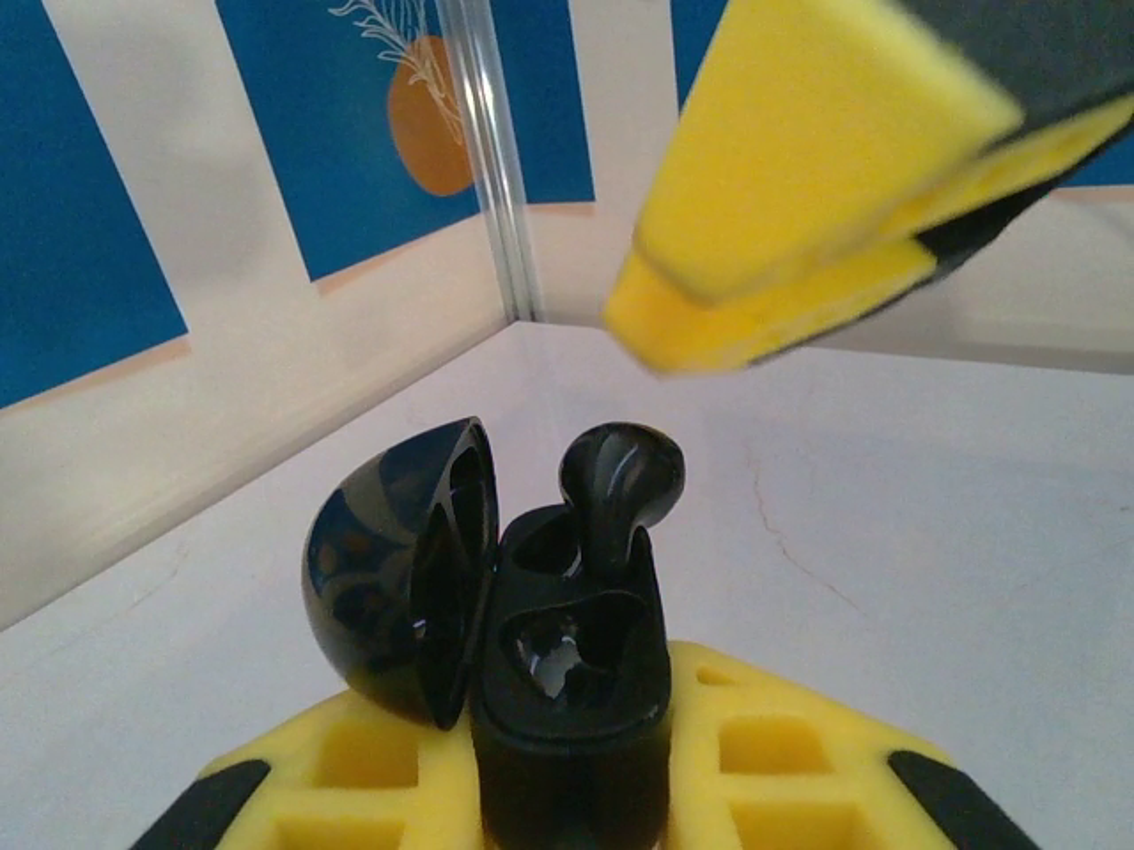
> If a person has spotted the earbud at (x=624, y=470), is looking leftward in the picture the right advice for finding the lid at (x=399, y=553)?
Yes
> If one person said the lid is left of the earbud at (x=624, y=470) and another said the earbud at (x=624, y=470) is left of the lid, which claim would be right, the second claim or the first claim?
The first claim
